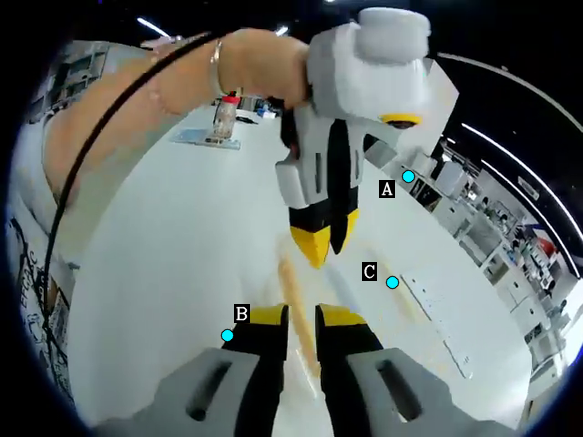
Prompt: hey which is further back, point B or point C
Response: point C

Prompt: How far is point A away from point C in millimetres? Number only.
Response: 3250

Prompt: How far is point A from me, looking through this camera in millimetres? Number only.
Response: 2935

